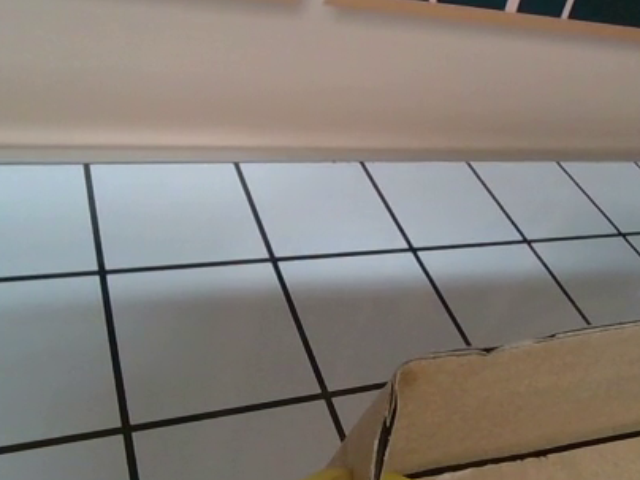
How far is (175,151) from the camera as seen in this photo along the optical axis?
459 mm

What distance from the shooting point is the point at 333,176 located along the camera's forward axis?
0.47m

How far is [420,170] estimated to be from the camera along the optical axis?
1.648 feet

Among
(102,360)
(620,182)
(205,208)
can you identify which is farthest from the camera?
(620,182)

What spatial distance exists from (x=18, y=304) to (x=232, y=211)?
14.2 centimetres

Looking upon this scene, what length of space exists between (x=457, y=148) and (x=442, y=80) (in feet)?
0.23

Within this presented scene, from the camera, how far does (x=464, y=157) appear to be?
1.812 ft

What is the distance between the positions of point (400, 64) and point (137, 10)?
197mm

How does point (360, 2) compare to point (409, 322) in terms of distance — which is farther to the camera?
point (360, 2)

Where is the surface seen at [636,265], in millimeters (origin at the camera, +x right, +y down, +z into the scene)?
(246, 20, 476)

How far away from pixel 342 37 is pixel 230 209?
15.4 cm

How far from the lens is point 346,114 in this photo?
50.6 cm

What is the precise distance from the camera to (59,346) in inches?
12.18

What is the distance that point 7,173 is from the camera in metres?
0.39

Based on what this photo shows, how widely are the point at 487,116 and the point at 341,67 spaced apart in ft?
0.51

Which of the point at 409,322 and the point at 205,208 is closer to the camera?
the point at 409,322

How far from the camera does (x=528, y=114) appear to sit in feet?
1.88

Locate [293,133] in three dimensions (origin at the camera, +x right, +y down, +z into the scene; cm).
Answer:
(-2.0, -8.3, 50.2)

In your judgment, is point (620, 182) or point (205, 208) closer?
point (205, 208)

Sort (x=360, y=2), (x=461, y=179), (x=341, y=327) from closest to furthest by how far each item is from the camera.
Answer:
(x=341, y=327), (x=360, y=2), (x=461, y=179)

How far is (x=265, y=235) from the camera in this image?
0.40m

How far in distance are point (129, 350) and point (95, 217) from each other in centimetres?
10.2

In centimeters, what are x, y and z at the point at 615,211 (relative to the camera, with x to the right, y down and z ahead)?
(25.4, -2.5, 52.9)
